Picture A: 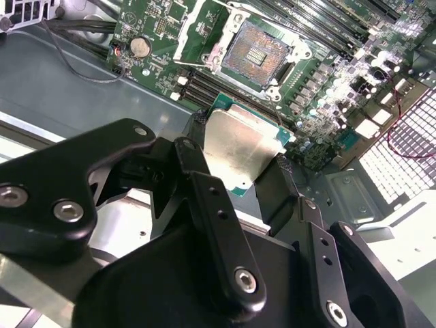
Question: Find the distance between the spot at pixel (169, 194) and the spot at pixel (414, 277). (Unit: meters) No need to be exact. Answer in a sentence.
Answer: In the real scene, the spot at pixel (169, 194) and the spot at pixel (414, 277) are separated by 0.66 m, point to point.

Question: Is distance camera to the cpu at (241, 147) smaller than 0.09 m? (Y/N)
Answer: N

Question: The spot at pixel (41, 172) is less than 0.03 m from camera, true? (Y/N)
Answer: N

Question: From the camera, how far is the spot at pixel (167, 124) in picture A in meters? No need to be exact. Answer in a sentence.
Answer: The camera is separated from the spot at pixel (167, 124) in picture A by 0.28 m.

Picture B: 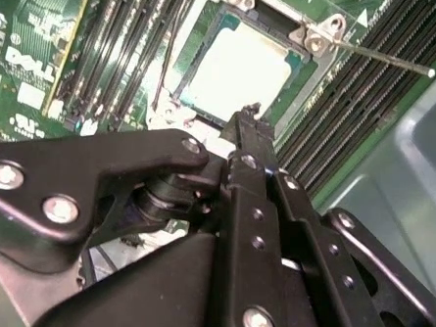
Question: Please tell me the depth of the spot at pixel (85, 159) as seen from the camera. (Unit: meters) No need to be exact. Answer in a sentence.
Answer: The image puts the spot at pixel (85, 159) at a depth of 0.09 m.

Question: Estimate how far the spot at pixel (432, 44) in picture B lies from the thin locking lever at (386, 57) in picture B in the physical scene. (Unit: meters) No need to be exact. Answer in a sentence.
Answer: The thin locking lever at (386, 57) in picture B and the spot at pixel (432, 44) in picture B sit about 0.06 m from each other.

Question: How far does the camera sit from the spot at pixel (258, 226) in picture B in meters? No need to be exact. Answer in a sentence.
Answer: The depth of the spot at pixel (258, 226) in picture B is 0.09 m.

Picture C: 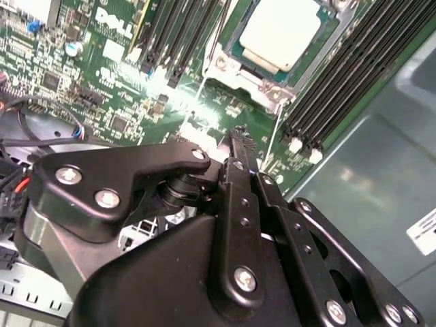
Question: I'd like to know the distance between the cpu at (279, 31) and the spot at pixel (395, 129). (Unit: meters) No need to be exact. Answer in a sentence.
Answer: As the crow flies, the cpu at (279, 31) to the spot at pixel (395, 129) is 0.10 m.

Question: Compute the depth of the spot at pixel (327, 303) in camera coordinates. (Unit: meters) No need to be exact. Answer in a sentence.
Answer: The z-distance from the camera to the spot at pixel (327, 303) is 0.07 m.

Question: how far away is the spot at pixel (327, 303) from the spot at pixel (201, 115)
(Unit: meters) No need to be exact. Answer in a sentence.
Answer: The vector from the spot at pixel (201, 115) to the spot at pixel (327, 303) has a length of 0.17 m.

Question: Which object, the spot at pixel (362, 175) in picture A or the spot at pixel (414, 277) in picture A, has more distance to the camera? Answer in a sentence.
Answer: Seen from the camera, of the spot at pixel (362, 175) in picture A and the spot at pixel (414, 277) in picture A the further one is the spot at pixel (414, 277) in picture A.

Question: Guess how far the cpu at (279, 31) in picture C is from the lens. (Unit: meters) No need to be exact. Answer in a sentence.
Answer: From the lens, the cpu at (279, 31) in picture C is about 0.18 m away.

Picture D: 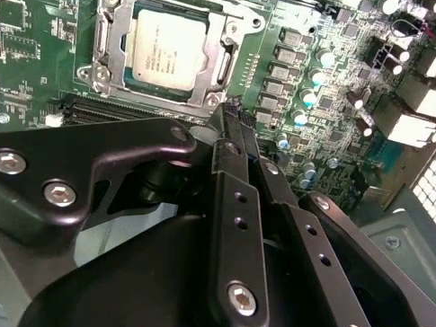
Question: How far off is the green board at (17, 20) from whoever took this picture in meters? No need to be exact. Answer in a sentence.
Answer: Seen from the camera, the green board at (17, 20) lies at a depth of 0.20 m.

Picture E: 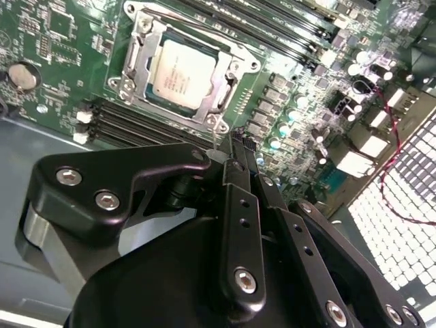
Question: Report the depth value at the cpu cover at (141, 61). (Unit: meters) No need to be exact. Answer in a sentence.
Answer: The cpu cover at (141, 61) appears at a camera distance of 0.20 m.

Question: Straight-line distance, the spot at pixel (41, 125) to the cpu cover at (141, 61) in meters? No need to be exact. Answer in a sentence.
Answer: A string stretched from the spot at pixel (41, 125) to the cpu cover at (141, 61) would measure 0.12 m.

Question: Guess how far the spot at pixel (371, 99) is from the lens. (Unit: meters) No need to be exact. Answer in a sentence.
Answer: Along the camera's viewing axis, the spot at pixel (371, 99) is 0.21 m out.

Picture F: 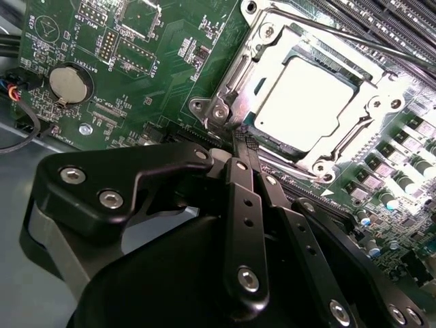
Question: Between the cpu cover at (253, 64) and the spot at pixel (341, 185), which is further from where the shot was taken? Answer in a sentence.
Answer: Between the spot at pixel (341, 185) and the cpu cover at (253, 64), the one lying at greater depth is the spot at pixel (341, 185).

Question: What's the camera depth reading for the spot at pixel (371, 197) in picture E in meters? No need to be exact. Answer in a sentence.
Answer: The image puts the spot at pixel (371, 197) in picture E at a depth of 0.20 m.

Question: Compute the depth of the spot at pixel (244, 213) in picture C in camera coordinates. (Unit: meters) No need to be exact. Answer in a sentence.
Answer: The spot at pixel (244, 213) in picture C lies at roughly 0.09 m from the camera.

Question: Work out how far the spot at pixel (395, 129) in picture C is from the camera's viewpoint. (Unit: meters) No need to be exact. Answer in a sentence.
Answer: Looking through the camera, the spot at pixel (395, 129) in picture C is about 0.17 m away.

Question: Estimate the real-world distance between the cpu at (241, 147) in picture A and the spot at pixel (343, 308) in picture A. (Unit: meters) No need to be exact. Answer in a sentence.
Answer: The direct distance between the cpu at (241, 147) in picture A and the spot at pixel (343, 308) in picture A works out to 0.10 m.

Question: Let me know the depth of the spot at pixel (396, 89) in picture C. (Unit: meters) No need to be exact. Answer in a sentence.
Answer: The spot at pixel (396, 89) in picture C appears at a camera distance of 0.19 m.

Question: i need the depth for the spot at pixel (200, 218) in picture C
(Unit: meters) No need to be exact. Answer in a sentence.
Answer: The camera sees the spot at pixel (200, 218) in picture C at a depth of 0.09 m.

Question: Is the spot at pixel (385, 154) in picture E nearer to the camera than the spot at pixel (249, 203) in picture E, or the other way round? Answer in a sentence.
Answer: Looking at the spot at pixel (249, 203) in picture E and the spot at pixel (385, 154) in picture E, what sits nearer the lens is the spot at pixel (249, 203) in picture E.

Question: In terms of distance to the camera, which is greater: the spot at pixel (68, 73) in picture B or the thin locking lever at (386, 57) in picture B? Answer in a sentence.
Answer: Between the thin locking lever at (386, 57) in picture B and the spot at pixel (68, 73) in picture B, the one that lies farther from the camera is the spot at pixel (68, 73) in picture B.

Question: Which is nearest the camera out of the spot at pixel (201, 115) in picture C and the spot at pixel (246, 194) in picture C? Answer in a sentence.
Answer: Of the two, the spot at pixel (201, 115) in picture C and the spot at pixel (246, 194) in picture C, the one nearest the camera is the spot at pixel (246, 194) in picture C.

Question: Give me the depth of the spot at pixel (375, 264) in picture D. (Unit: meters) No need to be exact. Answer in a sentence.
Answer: Seen from the camera, the spot at pixel (375, 264) in picture D lies at a depth of 0.10 m.

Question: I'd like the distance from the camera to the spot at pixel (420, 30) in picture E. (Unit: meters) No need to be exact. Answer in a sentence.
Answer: The depth of the spot at pixel (420, 30) in picture E is 0.18 m.

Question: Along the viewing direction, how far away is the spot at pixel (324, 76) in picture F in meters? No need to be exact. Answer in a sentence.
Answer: The camera sees the spot at pixel (324, 76) in picture F at a depth of 0.13 m.

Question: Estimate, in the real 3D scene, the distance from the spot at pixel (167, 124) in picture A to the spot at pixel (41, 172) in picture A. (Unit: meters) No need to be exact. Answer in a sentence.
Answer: Going straight from the spot at pixel (167, 124) in picture A to the spot at pixel (41, 172) in picture A covers 0.22 m.

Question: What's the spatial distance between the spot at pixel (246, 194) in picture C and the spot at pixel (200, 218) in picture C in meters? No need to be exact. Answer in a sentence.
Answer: Going straight from the spot at pixel (246, 194) in picture C to the spot at pixel (200, 218) in picture C covers 0.02 m.

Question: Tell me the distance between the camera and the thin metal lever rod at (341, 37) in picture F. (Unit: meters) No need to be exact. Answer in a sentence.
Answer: Relative to the camera, the thin metal lever rod at (341, 37) in picture F sits at a depth of 0.13 m.

